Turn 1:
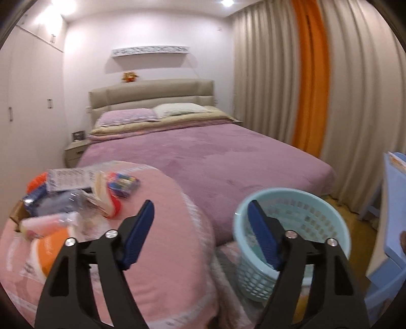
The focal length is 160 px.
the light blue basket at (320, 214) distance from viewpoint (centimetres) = 30.0
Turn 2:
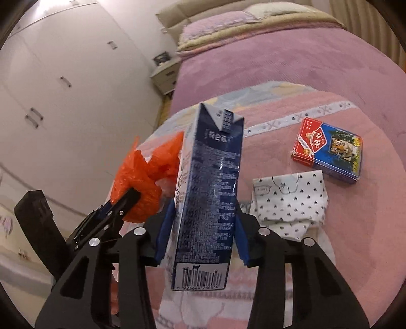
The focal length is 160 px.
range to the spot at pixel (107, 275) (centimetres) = 5.3
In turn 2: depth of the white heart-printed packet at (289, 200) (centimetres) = 14.8
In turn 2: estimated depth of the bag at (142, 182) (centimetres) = 18.2
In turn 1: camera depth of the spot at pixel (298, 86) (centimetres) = 143.4
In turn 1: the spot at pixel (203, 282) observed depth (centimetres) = 18.0
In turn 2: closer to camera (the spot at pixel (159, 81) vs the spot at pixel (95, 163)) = spot at pixel (95, 163)
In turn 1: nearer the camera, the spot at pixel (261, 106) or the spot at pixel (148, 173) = spot at pixel (148, 173)
